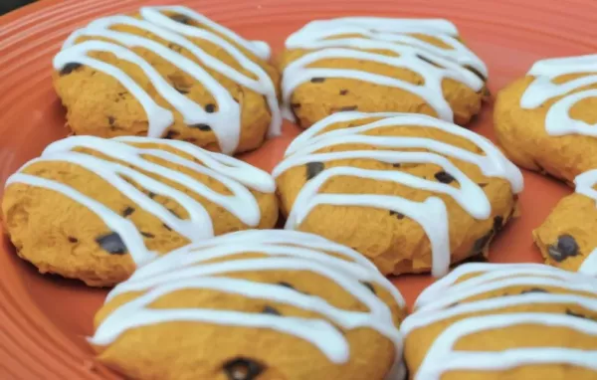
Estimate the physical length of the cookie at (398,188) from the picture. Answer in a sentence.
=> The span of the cookie at (398,188) along its longest direction is 2.4 inches.
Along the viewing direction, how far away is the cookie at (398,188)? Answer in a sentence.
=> The cookie at (398,188) has a depth from the camera of 11.7 inches.
